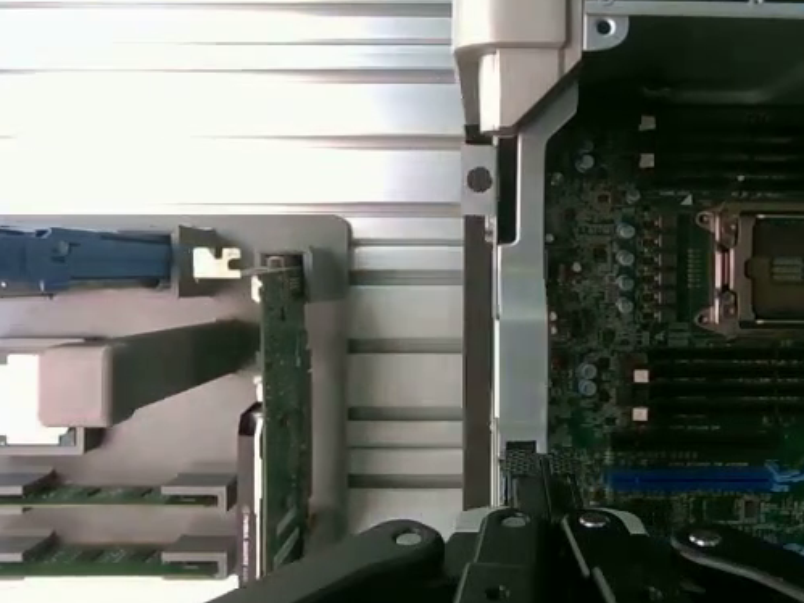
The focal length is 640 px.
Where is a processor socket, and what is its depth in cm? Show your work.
Location: (787, 268)
Endpoints: (785, 203), (785, 337)
Size in pixels = 337 - 203 = 134 px
True size ≈ 7.5 cm
Depth = focal length × true size / size in pixels = 640 × 7.5 / 134 = 35.8 cm
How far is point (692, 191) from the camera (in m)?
0.355
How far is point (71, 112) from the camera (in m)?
0.371
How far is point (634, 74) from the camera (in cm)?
31.0
